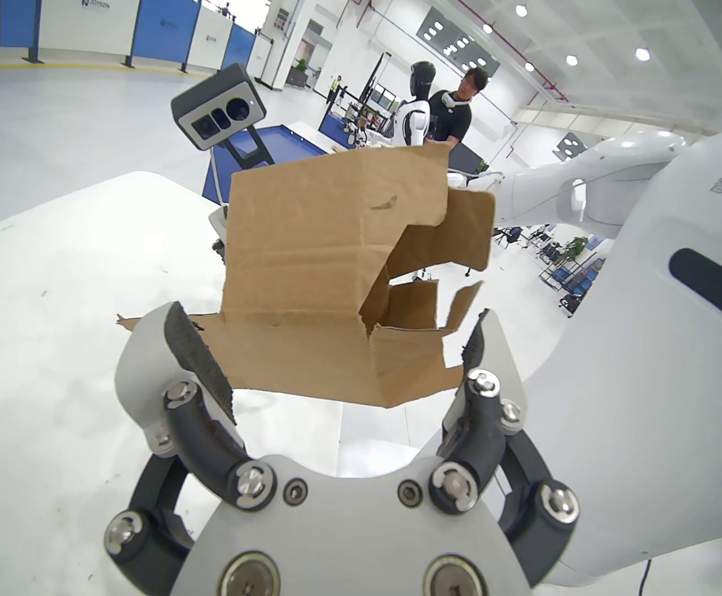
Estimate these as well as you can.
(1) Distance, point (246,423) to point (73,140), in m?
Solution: ~2.457 meters
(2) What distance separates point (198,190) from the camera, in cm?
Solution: ~198.6 centimeters
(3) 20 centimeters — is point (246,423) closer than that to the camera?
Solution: no
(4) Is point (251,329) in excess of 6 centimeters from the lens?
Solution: yes
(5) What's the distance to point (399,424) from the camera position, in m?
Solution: ~1.460 meters
